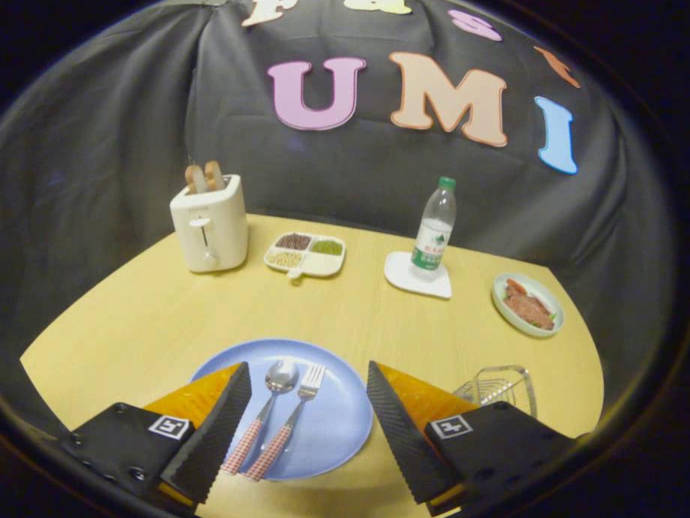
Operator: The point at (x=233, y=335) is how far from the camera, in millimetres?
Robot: 312 millimetres
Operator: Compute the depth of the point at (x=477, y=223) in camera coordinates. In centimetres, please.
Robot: 68 centimetres
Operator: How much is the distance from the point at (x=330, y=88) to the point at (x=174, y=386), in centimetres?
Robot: 87 centimetres
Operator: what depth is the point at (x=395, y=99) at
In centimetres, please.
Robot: 55 centimetres
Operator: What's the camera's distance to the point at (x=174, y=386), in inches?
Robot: 8 inches
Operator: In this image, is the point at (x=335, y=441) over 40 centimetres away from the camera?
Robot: No
